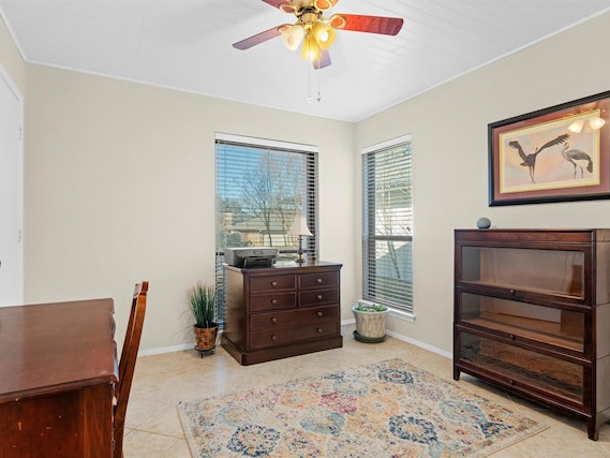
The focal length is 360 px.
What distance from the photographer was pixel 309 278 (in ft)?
11.7

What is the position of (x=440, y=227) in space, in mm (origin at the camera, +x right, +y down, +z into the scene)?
(1302, -11, 3538)

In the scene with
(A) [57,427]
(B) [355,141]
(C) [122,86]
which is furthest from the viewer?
(B) [355,141]

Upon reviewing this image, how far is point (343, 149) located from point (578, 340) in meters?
3.14

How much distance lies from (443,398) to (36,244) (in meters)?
3.42

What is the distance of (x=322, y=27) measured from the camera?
1977mm

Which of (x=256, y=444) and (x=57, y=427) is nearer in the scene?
(x=57, y=427)

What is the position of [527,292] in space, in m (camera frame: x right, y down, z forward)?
(1.50, 0.42, 2.48)

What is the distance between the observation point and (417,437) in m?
2.11

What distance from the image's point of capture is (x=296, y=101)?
3940mm

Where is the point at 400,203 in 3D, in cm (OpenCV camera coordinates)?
(106, -29, 406)

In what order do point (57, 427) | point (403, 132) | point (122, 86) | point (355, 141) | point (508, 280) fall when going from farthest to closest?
1. point (355, 141)
2. point (403, 132)
3. point (122, 86)
4. point (508, 280)
5. point (57, 427)

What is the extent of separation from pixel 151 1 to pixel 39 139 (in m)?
1.65

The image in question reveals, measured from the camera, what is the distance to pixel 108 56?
9.54 feet

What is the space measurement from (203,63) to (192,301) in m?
2.19

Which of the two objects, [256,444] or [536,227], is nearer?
[256,444]

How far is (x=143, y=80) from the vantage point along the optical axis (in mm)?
3388

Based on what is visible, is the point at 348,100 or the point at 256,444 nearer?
the point at 256,444

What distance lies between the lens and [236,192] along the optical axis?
3947 millimetres

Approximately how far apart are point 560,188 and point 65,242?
3.93 meters

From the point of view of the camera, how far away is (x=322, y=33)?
6.57 ft

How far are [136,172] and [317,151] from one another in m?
2.06

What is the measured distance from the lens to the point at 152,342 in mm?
3457
